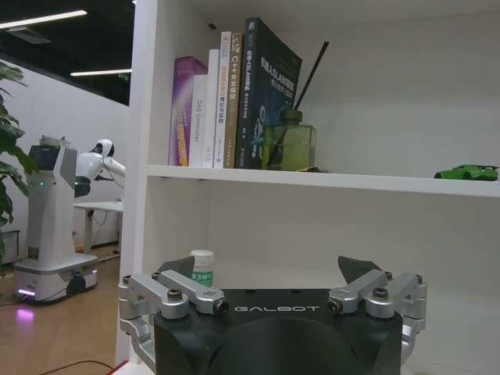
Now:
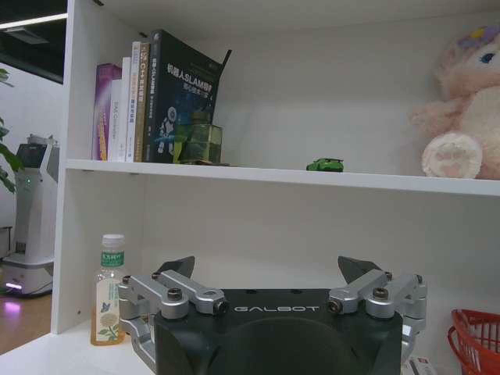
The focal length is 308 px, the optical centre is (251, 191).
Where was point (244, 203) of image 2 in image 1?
[328, 212]
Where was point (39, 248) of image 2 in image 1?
[52, 253]
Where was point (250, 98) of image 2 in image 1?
[335, 97]
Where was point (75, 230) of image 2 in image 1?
[153, 245]
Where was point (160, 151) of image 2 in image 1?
[253, 155]
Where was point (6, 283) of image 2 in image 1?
[18, 290]
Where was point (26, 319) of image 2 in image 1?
[40, 327]
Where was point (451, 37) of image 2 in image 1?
out of view
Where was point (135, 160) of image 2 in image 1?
[225, 166]
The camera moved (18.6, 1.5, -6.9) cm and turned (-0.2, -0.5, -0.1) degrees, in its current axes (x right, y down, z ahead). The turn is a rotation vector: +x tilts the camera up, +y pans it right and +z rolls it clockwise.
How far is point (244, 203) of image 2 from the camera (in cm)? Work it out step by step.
In image 1: (328, 212)
Lens distortion: small
Without the rotation = (328, 212) rotated by (0.2, 0.5, 0.1) degrees = (331, 211)
Shift in x = 331 − 244 = 87 px
Pixels from centre = 331 − 251 = 80 px
Depth = (focal length × move right − pixels from centre × move ahead) / shift = (308 × 18.6 − 80 × (-6.9)) / 87 = (5728.8 − (-552)) / 87 = 6280.8 / 87 = 72.2 cm
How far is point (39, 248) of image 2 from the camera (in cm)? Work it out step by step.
In image 1: (52, 253)
Lens distortion: small
Without the rotation = (52, 253) rotated by (0.2, 0.5, 0.1) degrees = (56, 251)
Shift in x = 56 − 39 = 17 px
Pixels from centre = 56 − 251 = -195 px
Depth = (focal length × move right − pixels from centre × move ahead) / shift = (308 × 18.6 − (-195) × (-6.9)) / 17 = (5728.8 − 1345.5) / 17 = 4383.3 / 17 = 257.8 cm
